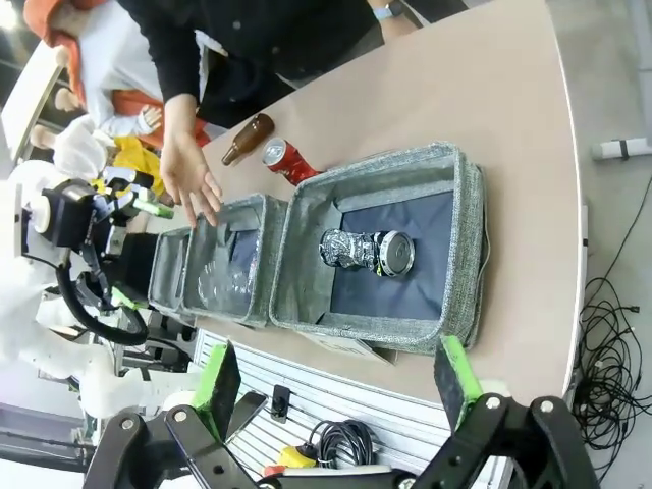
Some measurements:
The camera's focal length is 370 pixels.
Would you say the basket at (464, 246) is behind pixel (434, 415), depth-wise, from the camera's view?
No.
Distance from camera to pixel (341, 184) minus distance to pixel (176, 436): what is it?
440 mm behind.
Which is closer: pixel (408, 364), pixel (294, 293)?
Pixel (408, 364) is nearer the lens.
